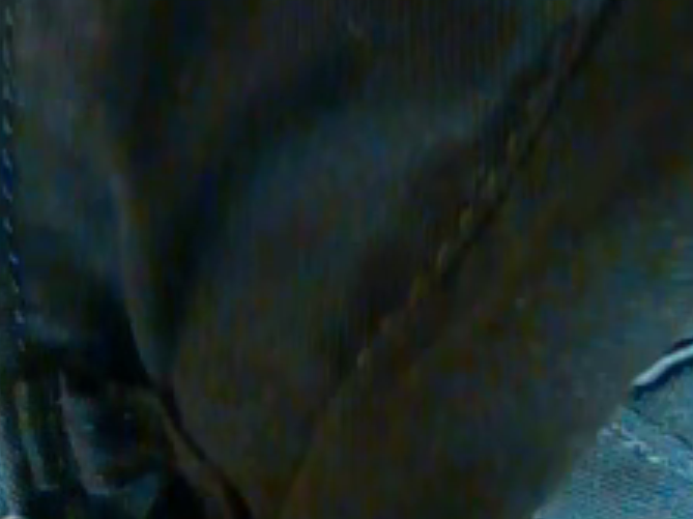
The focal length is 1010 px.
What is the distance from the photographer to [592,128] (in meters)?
0.074

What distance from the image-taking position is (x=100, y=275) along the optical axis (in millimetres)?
82

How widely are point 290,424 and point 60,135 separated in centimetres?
2.9

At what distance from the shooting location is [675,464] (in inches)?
3.74

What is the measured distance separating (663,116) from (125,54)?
3.9 cm

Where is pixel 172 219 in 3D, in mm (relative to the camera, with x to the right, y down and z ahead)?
(-14, -3, 78)

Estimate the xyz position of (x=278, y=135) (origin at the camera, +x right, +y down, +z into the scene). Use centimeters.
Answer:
(-0.5, -0.9, 7.4)

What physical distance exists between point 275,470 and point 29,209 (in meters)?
0.029

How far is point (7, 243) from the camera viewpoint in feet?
0.266

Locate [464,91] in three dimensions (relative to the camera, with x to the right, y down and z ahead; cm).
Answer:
(0.8, -1.2, 7.2)

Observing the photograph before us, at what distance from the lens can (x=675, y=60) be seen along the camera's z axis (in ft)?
0.236

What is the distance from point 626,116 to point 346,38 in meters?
0.021

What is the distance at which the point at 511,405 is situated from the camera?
81 millimetres

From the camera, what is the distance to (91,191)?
78mm

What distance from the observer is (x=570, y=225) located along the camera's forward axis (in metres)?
0.077

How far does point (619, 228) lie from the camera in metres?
0.076

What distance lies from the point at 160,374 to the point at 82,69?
2.7 centimetres
